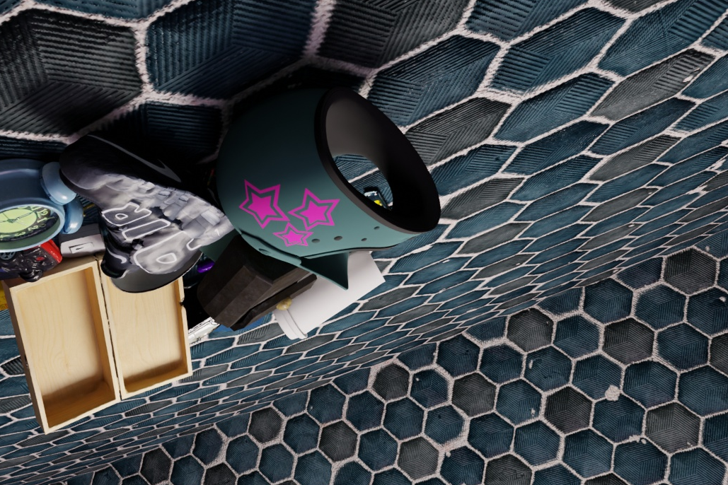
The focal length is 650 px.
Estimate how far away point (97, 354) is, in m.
0.94
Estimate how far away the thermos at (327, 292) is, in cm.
131.2
